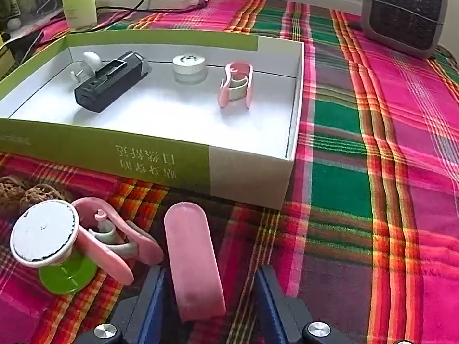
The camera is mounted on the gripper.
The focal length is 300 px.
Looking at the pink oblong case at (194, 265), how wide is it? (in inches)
0.7 in.
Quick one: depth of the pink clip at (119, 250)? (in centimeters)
12.4 cm.
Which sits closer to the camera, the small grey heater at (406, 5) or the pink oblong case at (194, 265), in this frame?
The pink oblong case.
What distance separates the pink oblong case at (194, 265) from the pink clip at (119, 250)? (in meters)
0.036 m.
